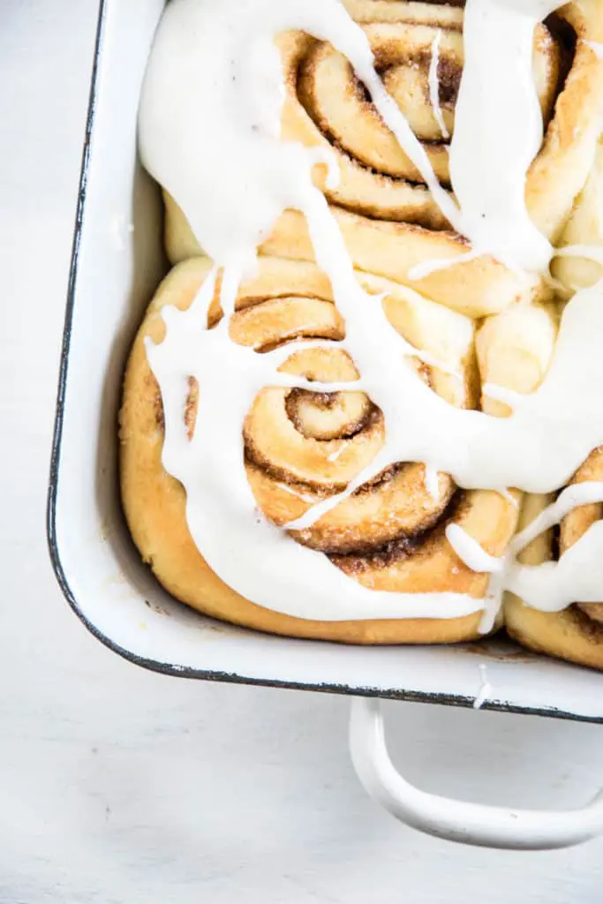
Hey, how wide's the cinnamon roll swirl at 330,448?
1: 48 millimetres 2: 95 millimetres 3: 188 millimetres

2

